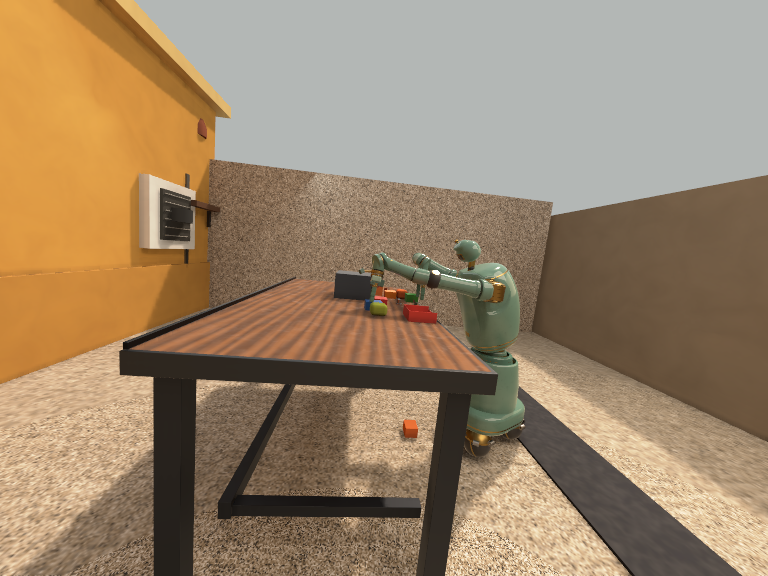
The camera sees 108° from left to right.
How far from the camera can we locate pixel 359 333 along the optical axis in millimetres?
997

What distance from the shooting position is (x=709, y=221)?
251.5 centimetres

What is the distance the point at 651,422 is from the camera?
7.113 feet

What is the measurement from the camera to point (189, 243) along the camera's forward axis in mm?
3584

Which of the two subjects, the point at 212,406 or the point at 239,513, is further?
the point at 212,406

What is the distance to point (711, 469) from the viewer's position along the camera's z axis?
1.682m

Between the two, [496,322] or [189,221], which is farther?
[189,221]

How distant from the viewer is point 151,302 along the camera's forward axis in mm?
3092

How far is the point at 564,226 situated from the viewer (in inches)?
170.02

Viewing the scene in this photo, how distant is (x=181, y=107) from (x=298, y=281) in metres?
2.962

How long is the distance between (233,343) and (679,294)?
3.809 m

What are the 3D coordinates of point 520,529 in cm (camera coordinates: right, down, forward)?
(57.6, 101.8, 117.3)

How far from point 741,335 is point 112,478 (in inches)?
166.26

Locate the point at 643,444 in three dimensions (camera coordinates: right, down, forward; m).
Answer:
(1.742, 1.051, 1.867)

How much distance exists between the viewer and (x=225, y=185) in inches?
161.64

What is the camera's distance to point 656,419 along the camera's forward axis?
2.223m

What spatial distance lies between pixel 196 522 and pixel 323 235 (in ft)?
12.069

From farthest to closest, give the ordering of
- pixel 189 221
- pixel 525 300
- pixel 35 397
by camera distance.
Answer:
pixel 525 300 > pixel 189 221 > pixel 35 397

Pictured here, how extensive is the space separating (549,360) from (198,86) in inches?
215.74

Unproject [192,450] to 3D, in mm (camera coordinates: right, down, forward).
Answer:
(-559, 474, 812)

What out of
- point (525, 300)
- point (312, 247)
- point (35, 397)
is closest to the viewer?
point (35, 397)

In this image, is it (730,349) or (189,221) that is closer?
(730,349)

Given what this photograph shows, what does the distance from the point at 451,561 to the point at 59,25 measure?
4005mm
